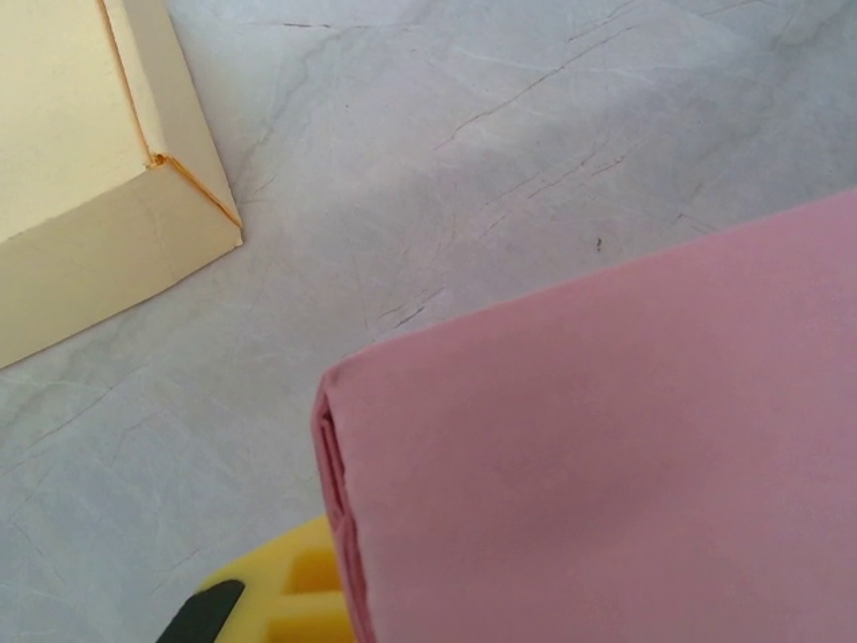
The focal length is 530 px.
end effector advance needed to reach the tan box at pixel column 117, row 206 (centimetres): 6.5
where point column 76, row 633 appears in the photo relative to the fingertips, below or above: below
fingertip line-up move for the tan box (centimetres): left 7.8, then up 4.1
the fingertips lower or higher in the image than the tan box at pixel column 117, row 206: lower
